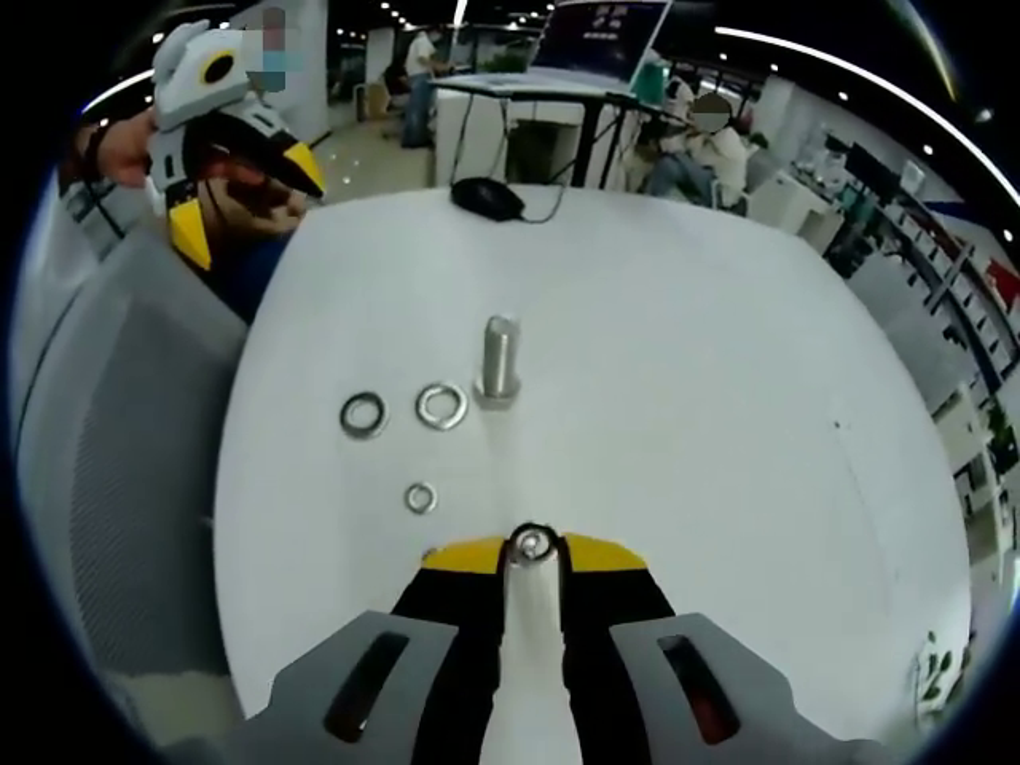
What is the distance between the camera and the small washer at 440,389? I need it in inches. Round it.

9

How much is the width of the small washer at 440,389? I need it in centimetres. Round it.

4

